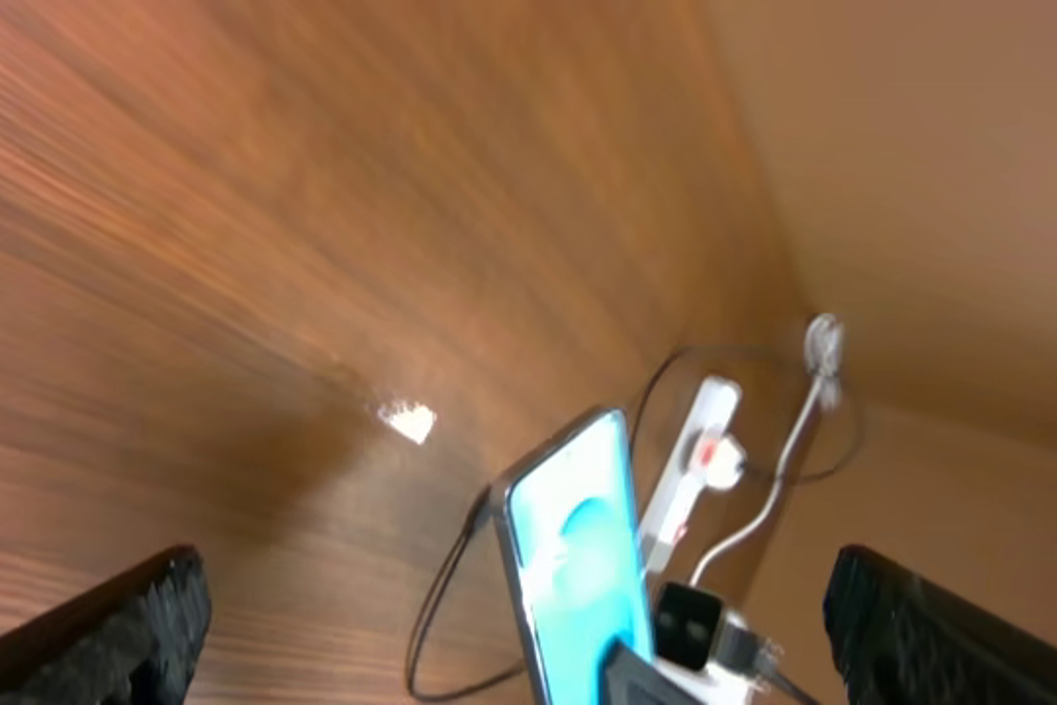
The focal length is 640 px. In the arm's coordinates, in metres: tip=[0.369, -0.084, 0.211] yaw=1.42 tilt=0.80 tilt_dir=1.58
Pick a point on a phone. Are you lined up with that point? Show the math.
Phone: at (562, 498)
Spot straight below the gripper: (97, 296)
Error right in the image ≈ 0.090 m
Error up in the image ≈ -0.056 m
Image right, in the arm's axes = (cos(yaw), sin(yaw)) = (cos(1.42), sin(1.42)) = (0.150, 0.989)
Image up, in the arm's axes = (-sin(yaw), cos(yaw)) = (-0.989, 0.150)
Move = error right · image right + error up · image up = 0.090 · (0.150, 0.989) + (-0.056) · (-0.989, 0.150) = (0.069, 0.081) m
New position = tip + move = (0.369, -0.084) + (0.069, 0.081) = (0.438, -0.003) m
Distance to move = √(0.069² + 0.081²) = 0.106 m
Lined up (within 0.02 m)? 0.106 ≥ 0.02, so no
